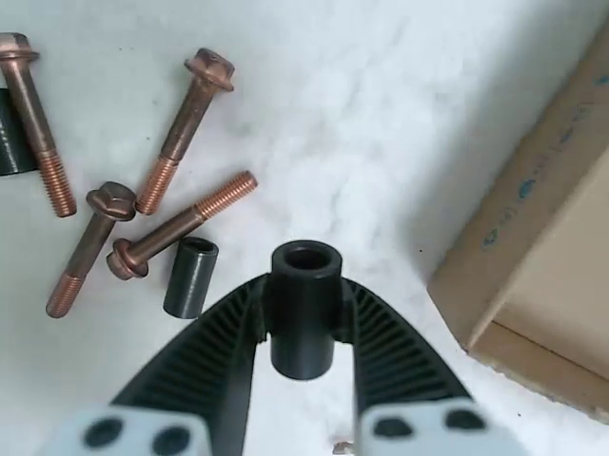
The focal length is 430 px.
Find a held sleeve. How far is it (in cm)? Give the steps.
Position in the image: (304, 318)
Opposite edges: (304, 240), (309, 379)
Span in the image = √((309 - 304)² + (379 - 240)²) = 139 px
True span ≈ 4.2 cm
Distance from the camera = focal length × true span / span in the image = 430 × 4.2 / 139 = 13.0 cm
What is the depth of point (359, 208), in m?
0.193
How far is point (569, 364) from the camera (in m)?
0.205
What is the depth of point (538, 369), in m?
0.180
